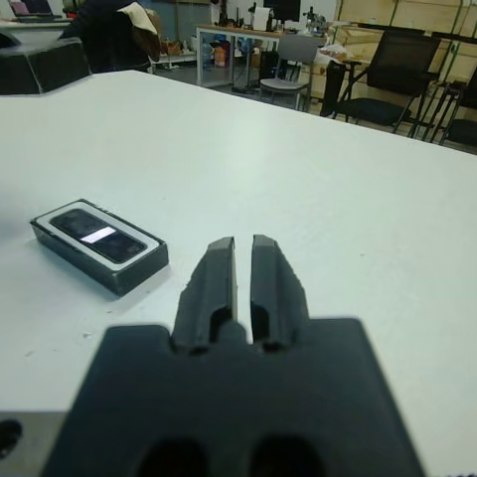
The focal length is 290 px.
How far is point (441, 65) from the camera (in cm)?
246.1
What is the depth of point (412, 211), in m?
0.34
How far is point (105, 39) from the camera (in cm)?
171.2
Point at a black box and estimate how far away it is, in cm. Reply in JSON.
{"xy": [119, 277], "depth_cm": 20.1}
